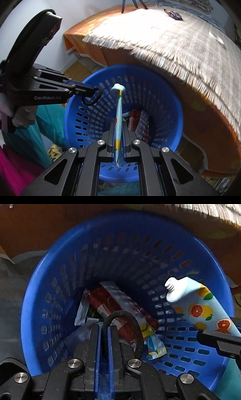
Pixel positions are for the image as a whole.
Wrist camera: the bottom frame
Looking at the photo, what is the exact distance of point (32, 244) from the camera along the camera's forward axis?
0.663 feet

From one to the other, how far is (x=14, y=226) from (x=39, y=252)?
0.101 m

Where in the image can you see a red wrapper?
(116, 306)

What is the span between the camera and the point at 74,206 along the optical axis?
0.408ft

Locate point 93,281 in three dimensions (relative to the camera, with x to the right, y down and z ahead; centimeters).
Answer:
(-5.5, -4.2, 34.6)

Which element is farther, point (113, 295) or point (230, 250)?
point (113, 295)

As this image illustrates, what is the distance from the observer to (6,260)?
0.325 metres

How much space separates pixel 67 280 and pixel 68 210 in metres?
0.114

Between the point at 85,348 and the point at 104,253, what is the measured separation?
174 mm

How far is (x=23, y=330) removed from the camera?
12.2cm

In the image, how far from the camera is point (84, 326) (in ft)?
1.064

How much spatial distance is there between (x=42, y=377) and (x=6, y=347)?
13.40 inches

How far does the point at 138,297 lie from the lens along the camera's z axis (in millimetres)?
388

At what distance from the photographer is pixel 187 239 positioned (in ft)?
0.618

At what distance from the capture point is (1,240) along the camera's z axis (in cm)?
16.5

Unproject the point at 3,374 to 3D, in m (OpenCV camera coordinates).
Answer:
(-0.262, 0.176, 0.296)

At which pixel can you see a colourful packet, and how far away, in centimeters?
(153, 347), 28.7 centimeters

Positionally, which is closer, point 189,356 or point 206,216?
point 206,216

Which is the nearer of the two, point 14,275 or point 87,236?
point 87,236

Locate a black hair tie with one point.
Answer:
[130, 322]
